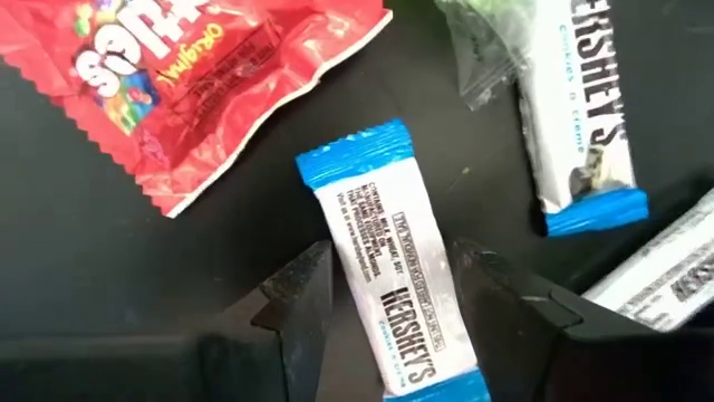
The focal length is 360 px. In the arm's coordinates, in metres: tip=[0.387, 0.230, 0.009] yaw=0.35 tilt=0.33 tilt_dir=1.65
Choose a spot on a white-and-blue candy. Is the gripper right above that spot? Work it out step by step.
White-and-blue candy: pixel (385, 239)
Going straight down, the gripper lands at: (390, 260)
Offset right in the picture: about -0.003 m
Offset up in the picture: about 0.007 m
Picture right, in the arm's axes = (cos(yaw), sin(yaw)) = (cos(0.35), sin(0.35)) = (0.939, 0.343)
Picture up, in the arm's axes = (-sin(yaw), cos(yaw)) = (-0.343, 0.939)
Move = offset right * picture right + offset up * picture up = -0.003 * (0.939, 0.343) + 0.007 * (-0.343, 0.939) = (-0.005, 0.006) m
Goal = tip + move = (0.387, 0.230) + (-0.005, 0.006) = (0.382, 0.236) m
Distance to move = sqrt((-0.005)^2 + 0.006^2) = 0.008 m
Lined up (within 0.02 m)? 0.008 < 0.02, so yes
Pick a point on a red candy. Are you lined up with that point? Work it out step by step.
Red candy: pixel (169, 78)
Going straight down, the gripper lands at: (390, 260)
Offset right in the picture: about -0.061 m
Offset up in the picture: about 0.050 m
Picture right, in the arm's axes = (cos(yaw), sin(yaw)) = (cos(0.35), sin(0.35)) = (0.939, 0.343)
Picture up, in the arm's axes = (-sin(yaw), cos(yaw)) = (-0.343, 0.939)
Move = offset right * picture right + offset up * picture up = -0.061 * (0.939, 0.343) + 0.050 * (-0.343, 0.939) = (-0.074, 0.026) m
Goal = tip + move = (0.387, 0.230) + (-0.074, 0.026) = (0.313, 0.256) m
Distance to move = sqrt((-0.074)^2 + 0.026^2) = 0.078 m
Lined up (within 0.02 m)? 0.078 >= 0.02, so no
